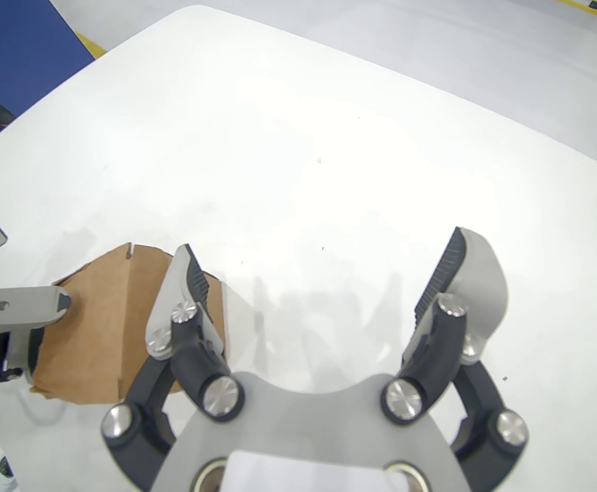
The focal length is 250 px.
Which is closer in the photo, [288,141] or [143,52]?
[288,141]

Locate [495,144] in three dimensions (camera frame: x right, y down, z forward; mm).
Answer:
(221, -113, 255)

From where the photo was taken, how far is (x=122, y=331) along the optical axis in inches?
5.30

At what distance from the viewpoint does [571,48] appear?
1208mm

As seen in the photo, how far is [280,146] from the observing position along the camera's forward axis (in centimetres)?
29.1

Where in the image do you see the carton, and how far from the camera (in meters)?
[106,320], 0.139 meters

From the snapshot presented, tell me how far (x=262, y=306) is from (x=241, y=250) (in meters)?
0.06

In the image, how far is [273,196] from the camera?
10.42 inches

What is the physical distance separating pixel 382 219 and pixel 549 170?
188 mm

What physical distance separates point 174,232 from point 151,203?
5.3 centimetres

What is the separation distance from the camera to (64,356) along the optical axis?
136 millimetres

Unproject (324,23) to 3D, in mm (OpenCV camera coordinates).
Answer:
(189, -1562, 1589)

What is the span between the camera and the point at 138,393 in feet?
0.23

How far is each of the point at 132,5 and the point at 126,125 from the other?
321.3cm

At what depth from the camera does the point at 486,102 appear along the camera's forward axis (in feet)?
3.74

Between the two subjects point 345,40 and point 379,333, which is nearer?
point 379,333

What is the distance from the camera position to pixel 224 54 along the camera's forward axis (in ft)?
1.26

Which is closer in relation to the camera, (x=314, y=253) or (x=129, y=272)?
(x=129, y=272)
